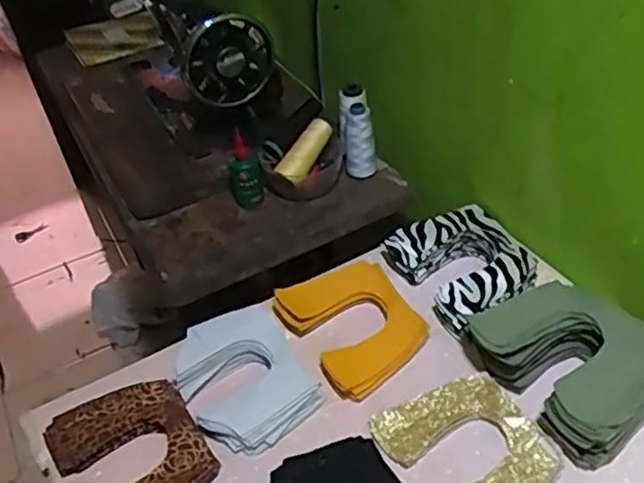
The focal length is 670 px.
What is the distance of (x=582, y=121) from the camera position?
72.6 centimetres

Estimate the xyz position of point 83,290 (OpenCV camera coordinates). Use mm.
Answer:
(-769, 157, 2178)

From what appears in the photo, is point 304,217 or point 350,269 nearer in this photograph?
point 350,269

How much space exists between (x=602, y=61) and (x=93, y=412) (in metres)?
0.632

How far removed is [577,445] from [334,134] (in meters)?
0.598

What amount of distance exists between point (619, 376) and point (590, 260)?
197 mm

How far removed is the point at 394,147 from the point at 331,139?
9.6 cm

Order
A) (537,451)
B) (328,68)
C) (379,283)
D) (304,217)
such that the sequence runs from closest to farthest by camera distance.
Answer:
(537,451)
(379,283)
(304,217)
(328,68)

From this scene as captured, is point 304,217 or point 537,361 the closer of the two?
point 537,361

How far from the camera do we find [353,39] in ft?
3.520

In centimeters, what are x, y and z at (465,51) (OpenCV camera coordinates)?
(18.4, -24.4, 84.3)

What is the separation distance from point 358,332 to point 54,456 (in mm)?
343

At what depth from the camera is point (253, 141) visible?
42.58 inches

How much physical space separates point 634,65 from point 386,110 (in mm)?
446

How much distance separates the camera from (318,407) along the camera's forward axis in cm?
70.1

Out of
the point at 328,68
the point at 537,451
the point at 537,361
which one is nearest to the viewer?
the point at 537,451

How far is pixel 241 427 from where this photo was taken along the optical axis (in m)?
0.663

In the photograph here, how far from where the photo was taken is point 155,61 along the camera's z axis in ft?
4.372

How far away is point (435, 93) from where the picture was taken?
0.926 meters

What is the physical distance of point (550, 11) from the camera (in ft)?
2.255

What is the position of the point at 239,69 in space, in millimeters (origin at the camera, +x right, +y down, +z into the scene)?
(-125, -260, 1004)

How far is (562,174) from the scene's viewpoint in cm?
78.4

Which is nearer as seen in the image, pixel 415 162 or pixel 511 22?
pixel 511 22
